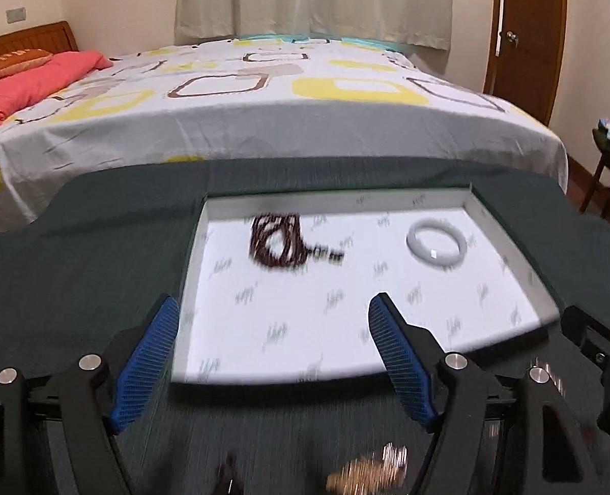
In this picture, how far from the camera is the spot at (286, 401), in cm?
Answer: 20 cm.
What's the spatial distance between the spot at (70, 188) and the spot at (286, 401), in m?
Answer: 0.49 m.
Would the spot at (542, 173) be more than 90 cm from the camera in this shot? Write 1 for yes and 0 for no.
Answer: 0
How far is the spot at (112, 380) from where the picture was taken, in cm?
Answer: 7 cm.
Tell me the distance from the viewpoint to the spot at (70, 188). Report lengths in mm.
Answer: 420 mm.
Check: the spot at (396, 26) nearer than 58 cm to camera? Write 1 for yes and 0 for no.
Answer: 0
